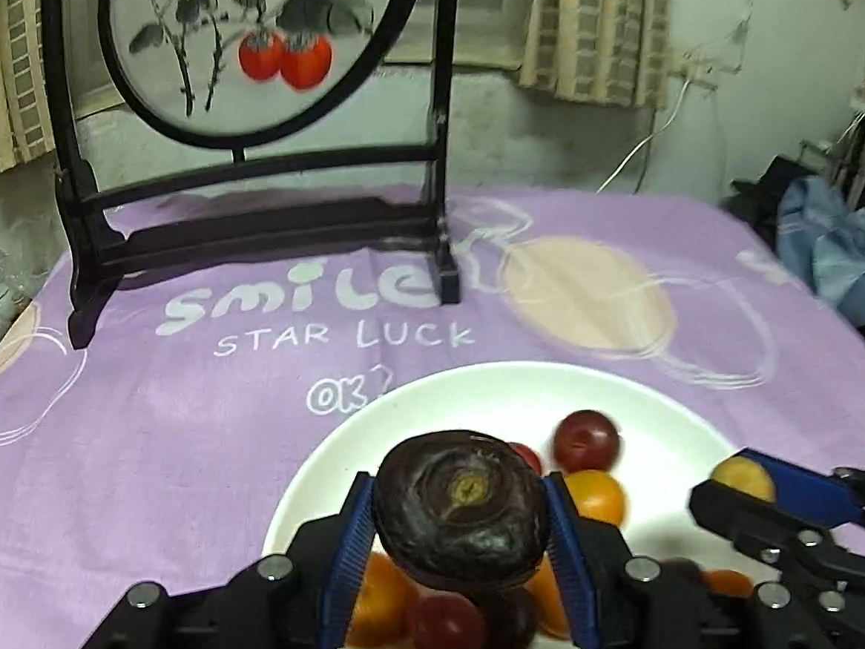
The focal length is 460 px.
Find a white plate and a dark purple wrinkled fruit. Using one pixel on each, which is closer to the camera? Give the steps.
White plate: at (665, 414), depth: about 24.7 cm
Dark purple wrinkled fruit: at (461, 514), depth: about 10.5 cm
Compare the depths: 10.5 < 24.7
Closer to the camera: dark purple wrinkled fruit
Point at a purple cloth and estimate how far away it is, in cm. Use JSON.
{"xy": [123, 452], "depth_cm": 22.7}
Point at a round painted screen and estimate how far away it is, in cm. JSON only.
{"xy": [256, 14], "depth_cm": 23.6}
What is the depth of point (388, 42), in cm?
25.0
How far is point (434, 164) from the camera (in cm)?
35.5
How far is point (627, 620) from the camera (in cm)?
7.0
